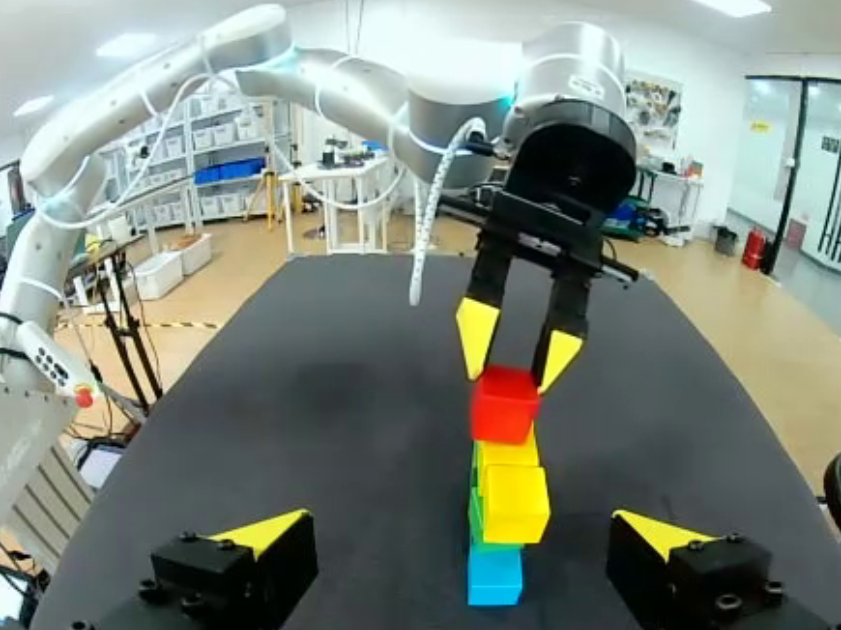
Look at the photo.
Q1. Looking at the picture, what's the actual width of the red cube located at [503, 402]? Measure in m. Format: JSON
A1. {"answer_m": 0.034}

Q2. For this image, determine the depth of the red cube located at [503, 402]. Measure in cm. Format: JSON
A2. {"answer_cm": 20.8}

